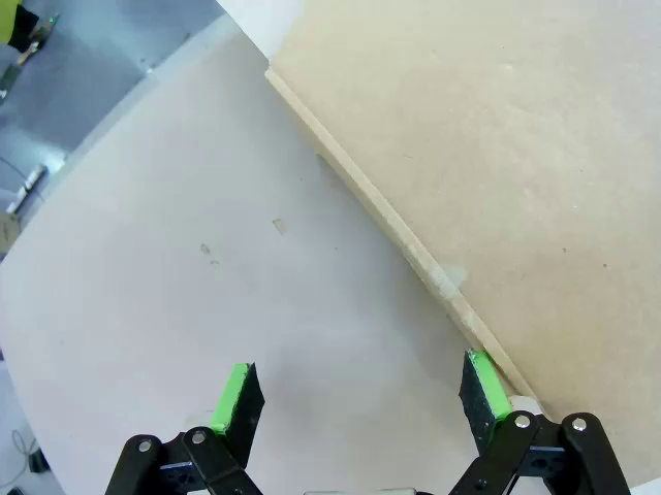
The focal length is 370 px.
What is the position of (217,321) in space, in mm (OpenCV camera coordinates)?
(-82, 49, 260)

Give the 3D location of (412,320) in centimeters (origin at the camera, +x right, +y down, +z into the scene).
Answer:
(5.2, 4.3, 23.4)

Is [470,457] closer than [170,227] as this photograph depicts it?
Yes

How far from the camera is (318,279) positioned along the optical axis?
0.25 m

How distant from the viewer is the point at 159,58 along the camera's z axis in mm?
1527

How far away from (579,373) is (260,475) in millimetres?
227

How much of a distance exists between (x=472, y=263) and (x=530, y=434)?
0.06m

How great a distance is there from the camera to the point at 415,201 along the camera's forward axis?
5.19 inches

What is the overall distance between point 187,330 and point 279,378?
0.08 m

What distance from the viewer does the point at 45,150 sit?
1515mm

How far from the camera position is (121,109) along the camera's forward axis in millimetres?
1533

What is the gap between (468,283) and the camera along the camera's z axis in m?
0.13

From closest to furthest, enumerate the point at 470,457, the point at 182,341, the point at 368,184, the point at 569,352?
the point at 569,352 → the point at 368,184 → the point at 470,457 → the point at 182,341

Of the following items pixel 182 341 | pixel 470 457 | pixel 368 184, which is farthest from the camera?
pixel 182 341

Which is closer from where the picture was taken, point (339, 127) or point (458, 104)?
point (458, 104)

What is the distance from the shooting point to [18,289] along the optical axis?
31.9 cm

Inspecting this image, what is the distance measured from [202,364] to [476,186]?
0.23 meters

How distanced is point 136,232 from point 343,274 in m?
0.18

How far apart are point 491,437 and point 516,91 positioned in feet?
0.35

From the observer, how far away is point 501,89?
0.345ft

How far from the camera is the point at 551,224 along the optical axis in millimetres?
106

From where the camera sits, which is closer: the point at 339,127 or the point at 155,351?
the point at 339,127

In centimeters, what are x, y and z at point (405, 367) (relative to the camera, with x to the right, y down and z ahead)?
(4.8, 7.4, 23.1)
